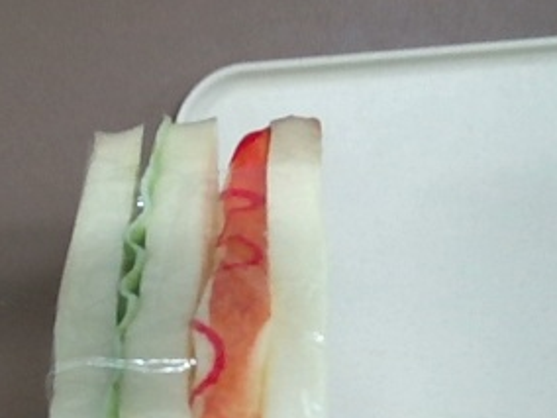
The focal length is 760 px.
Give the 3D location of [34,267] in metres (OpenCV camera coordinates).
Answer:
(-0.113, 0.027, 0.347)

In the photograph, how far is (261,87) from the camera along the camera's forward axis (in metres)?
0.348

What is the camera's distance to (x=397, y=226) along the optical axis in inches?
14.01

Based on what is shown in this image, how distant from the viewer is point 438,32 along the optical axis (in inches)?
13.97

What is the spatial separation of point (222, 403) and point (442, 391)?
0.857 feet

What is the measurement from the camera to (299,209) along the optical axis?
0.152 metres

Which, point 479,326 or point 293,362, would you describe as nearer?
point 293,362

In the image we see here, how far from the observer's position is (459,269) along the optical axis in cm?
35.9

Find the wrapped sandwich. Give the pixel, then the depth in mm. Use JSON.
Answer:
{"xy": [187, 413], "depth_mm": 120}

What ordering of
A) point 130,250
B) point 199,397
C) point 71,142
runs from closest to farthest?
1. point 199,397
2. point 130,250
3. point 71,142

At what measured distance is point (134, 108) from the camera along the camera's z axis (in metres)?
0.347

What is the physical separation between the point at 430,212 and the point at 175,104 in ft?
0.414

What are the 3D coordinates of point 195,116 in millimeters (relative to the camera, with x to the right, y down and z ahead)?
(-37, -40, 344)

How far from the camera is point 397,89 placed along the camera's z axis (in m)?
0.353

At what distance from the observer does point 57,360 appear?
0.129 m

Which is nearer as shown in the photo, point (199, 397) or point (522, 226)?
point (199, 397)

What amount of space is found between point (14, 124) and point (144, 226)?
0.725 ft

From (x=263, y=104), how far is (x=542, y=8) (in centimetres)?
13.1
